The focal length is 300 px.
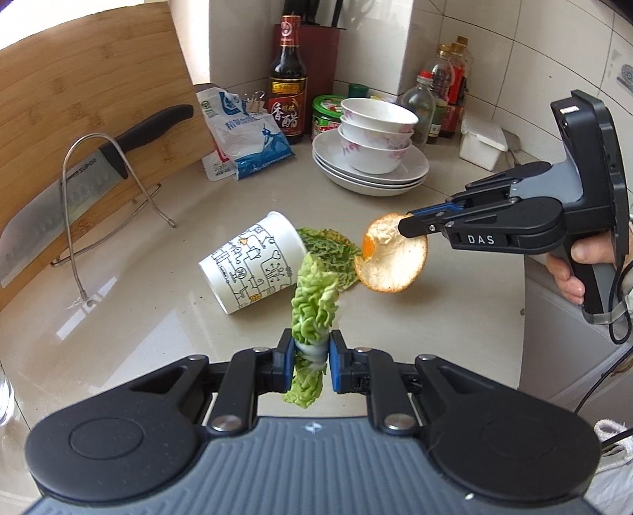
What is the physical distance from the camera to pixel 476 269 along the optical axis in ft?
1.092

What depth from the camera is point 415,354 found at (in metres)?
0.250

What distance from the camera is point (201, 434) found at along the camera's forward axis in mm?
56

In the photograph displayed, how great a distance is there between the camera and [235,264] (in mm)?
232

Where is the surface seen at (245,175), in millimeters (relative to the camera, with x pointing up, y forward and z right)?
(136, 419, -101)

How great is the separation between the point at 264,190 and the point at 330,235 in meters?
0.145

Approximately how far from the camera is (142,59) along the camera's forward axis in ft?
0.810

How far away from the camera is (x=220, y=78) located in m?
0.423

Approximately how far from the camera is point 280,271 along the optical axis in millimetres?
245

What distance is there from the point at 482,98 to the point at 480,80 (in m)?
0.064

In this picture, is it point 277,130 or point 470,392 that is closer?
point 470,392

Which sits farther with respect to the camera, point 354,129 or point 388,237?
point 354,129

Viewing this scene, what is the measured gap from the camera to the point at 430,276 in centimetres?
31.7

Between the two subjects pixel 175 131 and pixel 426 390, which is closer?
pixel 426 390

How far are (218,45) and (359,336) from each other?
491 mm

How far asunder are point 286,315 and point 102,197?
234 mm

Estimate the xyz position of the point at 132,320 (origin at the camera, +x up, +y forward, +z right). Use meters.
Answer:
(-0.053, 0.245, -0.176)

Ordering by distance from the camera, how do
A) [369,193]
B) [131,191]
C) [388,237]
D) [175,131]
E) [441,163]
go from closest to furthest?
[388,237]
[131,191]
[175,131]
[369,193]
[441,163]

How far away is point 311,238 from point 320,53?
39.4 centimetres

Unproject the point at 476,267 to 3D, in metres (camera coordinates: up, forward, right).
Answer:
(-0.001, 0.336, 0.208)

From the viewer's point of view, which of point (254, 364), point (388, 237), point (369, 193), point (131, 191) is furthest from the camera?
point (369, 193)

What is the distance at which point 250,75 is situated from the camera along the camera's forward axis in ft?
1.559

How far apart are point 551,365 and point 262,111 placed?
0.945m
